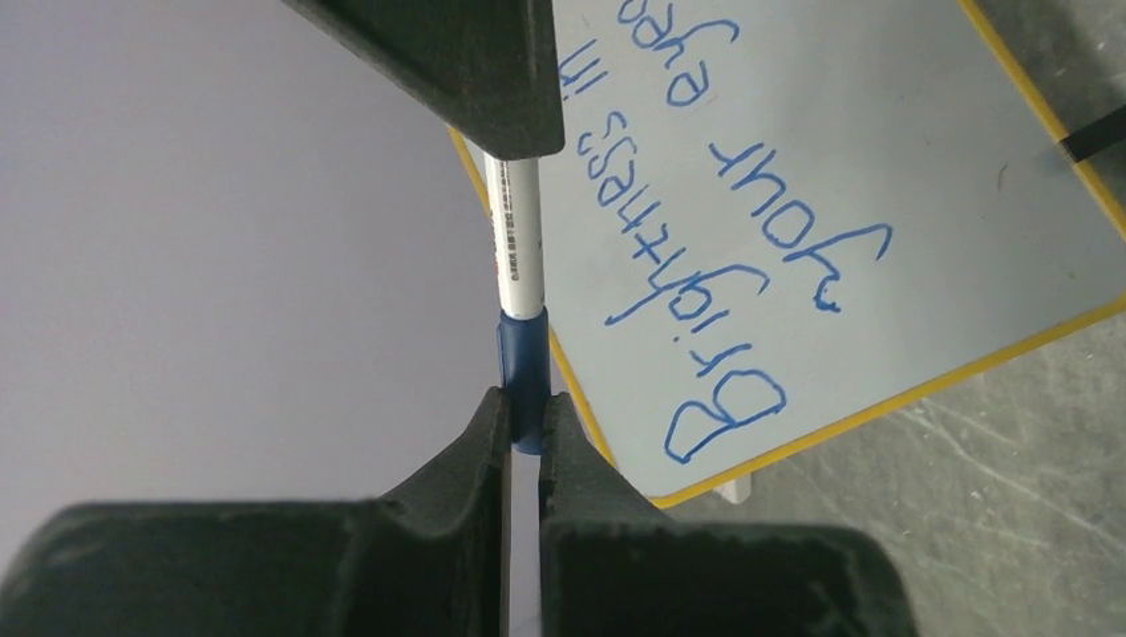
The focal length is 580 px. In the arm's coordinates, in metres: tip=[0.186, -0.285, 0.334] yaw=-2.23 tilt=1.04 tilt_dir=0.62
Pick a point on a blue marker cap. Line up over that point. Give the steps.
Blue marker cap: pixel (522, 335)
Going straight down, the gripper lands at: (1067, 177)
Gap right in the image ≈ 0.004 m
Gap up in the image ≈ 0.024 m, ignoring height (the point only appears below the landing spot because of the viewpoint)
Image right, in the arm's axes = (cos(yaw), sin(yaw)) = (cos(-2.23), sin(-2.23)) = (-0.612, -0.790)
Image up, in the arm's axes = (-sin(yaw), cos(yaw)) = (0.790, -0.612)
Move = gap right * image right + gap up * image up = 0.004 * (-0.612, -0.790) + 0.024 * (0.790, -0.612) = (0.017, -0.018) m
Target = tip + move = (0.186, -0.285) + (0.017, -0.018) = (0.203, -0.303) m
Length of the move = sqrt(0.017^2 + (-0.018)^2) = 0.025 m
Lined up before the move (within 0.02 m)? 0.025 >= 0.02, so no
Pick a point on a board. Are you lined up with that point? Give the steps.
Board: pixel (830, 231)
Going straight down, the gripper lands at: (1067, 177)
Gap right in the image ≈ -0.062 m
Gap up in the image ≈ -0.036 m
Image right, in the arm's axes = (cos(yaw), sin(yaw)) = (cos(-2.23), sin(-2.23)) = (-0.612, -0.790)
Image up, in the arm's axes = (-sin(yaw), cos(yaw)) = (0.790, -0.612)
Move = gap right * image right + gap up * image up = -0.062 * (-0.612, -0.790) + (-0.036) * (0.790, -0.612) = (0.010, 0.071) m
Target = tip + move = (0.186, -0.285) + (0.010, 0.071) = (0.196, -0.214) m
Length of the move = sqrt(0.010^2 + 0.071^2) = 0.072 m
Lined up (within 0.02 m)? 0.072 >= 0.02, so no
